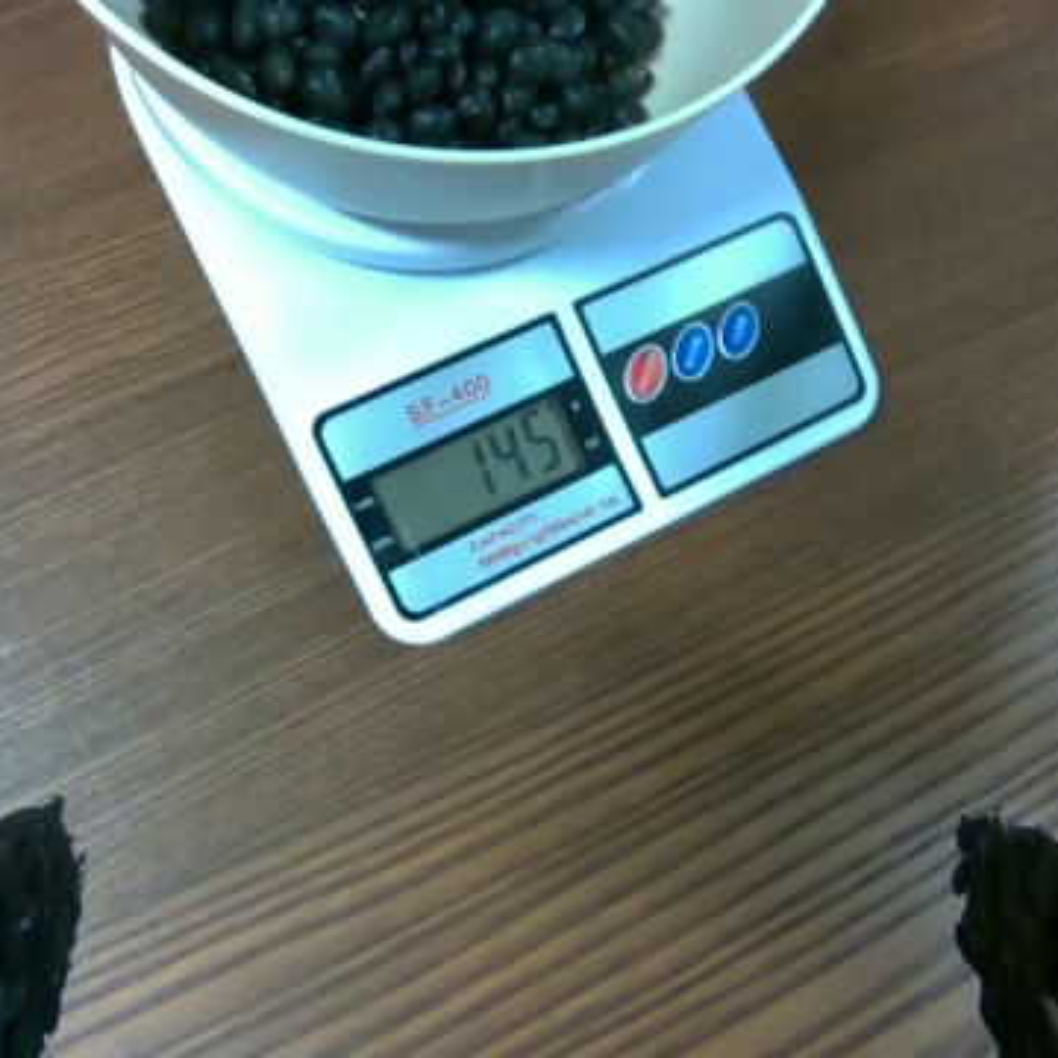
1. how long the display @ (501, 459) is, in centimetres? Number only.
5.1
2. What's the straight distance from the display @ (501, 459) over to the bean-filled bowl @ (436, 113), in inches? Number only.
3.2
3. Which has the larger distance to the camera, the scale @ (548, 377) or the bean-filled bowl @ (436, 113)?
scale
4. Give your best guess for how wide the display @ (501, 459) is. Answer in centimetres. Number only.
2.1
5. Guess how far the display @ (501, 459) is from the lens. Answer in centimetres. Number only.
24.1
